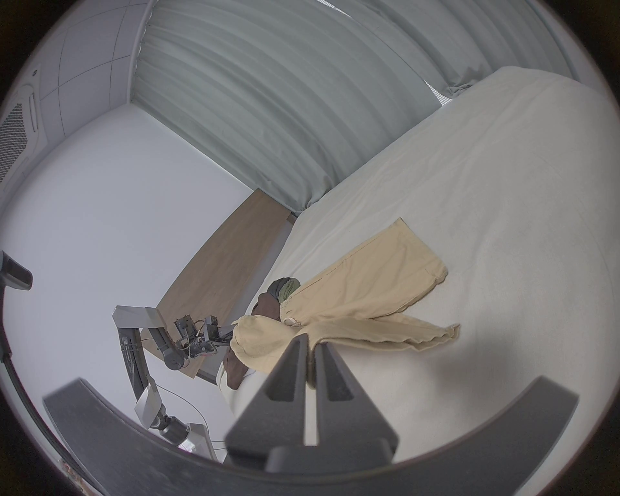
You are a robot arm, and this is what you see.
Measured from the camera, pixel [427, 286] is 9 inches away.
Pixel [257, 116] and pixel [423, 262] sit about 54 inches from each other.
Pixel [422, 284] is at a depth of 9 inches.
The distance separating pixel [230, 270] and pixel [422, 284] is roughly 44 inches.
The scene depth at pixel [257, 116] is 39 inches.
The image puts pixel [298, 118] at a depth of 38 inches.
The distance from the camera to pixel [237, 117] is 40 inches.
